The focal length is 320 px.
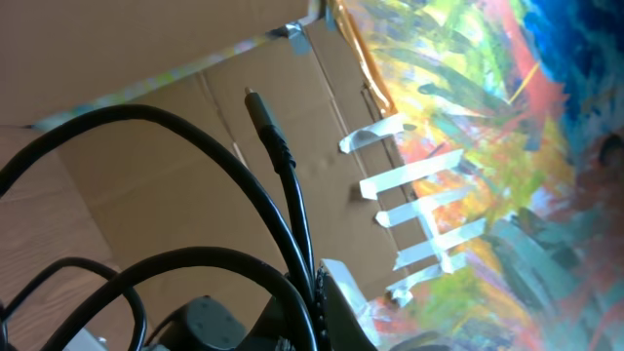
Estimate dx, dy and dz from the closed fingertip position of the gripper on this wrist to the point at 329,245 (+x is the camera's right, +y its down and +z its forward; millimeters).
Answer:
(48, 171, 840)

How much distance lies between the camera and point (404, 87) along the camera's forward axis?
91.7cm

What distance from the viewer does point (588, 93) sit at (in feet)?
3.223

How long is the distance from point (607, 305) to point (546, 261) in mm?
280

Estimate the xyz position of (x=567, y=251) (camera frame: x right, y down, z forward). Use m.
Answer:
(0.834, 0.246, 1.026)

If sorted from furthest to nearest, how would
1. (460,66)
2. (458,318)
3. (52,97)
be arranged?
(458,318)
(460,66)
(52,97)

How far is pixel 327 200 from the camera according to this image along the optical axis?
92.2 cm

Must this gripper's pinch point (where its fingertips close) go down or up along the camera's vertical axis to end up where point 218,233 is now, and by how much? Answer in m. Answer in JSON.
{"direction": "down", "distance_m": 0.129}

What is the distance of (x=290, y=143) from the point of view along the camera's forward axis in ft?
2.944

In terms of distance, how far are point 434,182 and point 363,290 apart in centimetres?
39.0

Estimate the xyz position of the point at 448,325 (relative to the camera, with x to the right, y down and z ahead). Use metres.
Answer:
(0.432, 0.478, 1.007)

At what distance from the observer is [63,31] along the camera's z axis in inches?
19.14

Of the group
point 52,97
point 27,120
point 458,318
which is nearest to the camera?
point 52,97

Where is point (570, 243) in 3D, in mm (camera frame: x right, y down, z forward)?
(842, 220, 1024)

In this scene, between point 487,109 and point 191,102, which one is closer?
point 191,102

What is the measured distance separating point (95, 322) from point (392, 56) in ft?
3.301

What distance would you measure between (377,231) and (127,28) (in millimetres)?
780

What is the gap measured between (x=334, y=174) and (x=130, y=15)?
1.970 ft

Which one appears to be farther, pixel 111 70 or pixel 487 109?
pixel 487 109

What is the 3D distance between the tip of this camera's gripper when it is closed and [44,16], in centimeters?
56.7

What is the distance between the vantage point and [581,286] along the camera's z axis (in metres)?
1.042

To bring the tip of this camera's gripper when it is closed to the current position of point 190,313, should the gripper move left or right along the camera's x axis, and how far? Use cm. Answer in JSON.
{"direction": "left", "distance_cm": 10.6}

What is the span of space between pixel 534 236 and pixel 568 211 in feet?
0.457

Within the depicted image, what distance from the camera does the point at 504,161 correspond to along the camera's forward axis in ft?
3.193

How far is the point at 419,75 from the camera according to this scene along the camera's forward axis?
91.9 centimetres

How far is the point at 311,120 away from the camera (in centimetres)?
89.7
